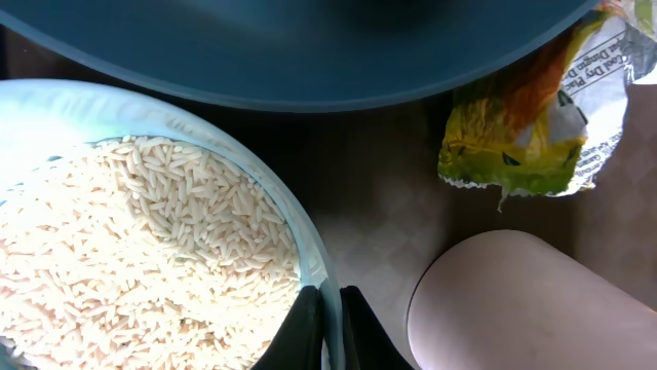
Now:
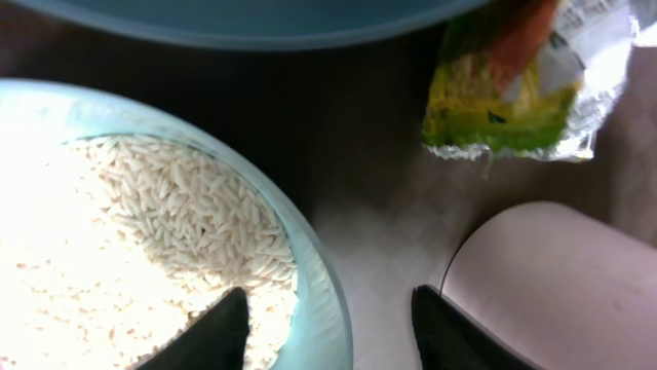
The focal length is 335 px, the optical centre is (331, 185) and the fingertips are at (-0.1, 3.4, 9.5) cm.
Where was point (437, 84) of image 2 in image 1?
[454, 123]
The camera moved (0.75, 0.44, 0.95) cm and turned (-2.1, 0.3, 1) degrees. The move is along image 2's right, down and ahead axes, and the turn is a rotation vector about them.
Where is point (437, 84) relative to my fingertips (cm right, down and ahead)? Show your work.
Same point in image 1: (454, 123)
Lens distortion: small
Without the rotation = (454, 123) rotated by (2.1, -0.3, -1) degrees = (452, 108)
Parallax in y = 108 − 84 = 24 px
Pixels from centre = 108 − 185 = -77 px
Depth = (focal length × move down − pixels from centre × move ahead) / parallax = (335 × 0.44 − (-77) × 0.95) / 24 = (147.4 − (-73.15)) / 24 = 220.55 / 24 = 9.2 cm
Right of the camera = (x − centre x) × depth / focal length = (437 − 331) × 9.2 / 335 = 2.9 cm
Down from the camera = (y − centre y) × depth / focal length = (84 − 185) × 9.2 / 335 = -2.8 cm
From the fingertips = (right, down, depth) − fingertips = (2.9, -2.8, 9.2) − (-0.1, 3.4, 9.5) = (3.0, -6.2, -0.3) cm
Between the fingers? no
